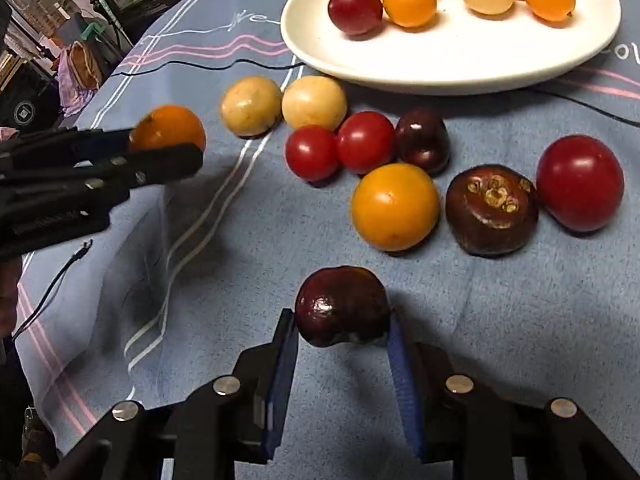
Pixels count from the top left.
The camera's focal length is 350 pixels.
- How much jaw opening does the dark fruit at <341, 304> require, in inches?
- 1.2 in
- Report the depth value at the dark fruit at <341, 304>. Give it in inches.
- 4.4 in
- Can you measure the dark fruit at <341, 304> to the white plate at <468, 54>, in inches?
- 6.9 in
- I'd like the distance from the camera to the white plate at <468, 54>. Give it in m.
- 0.191 m
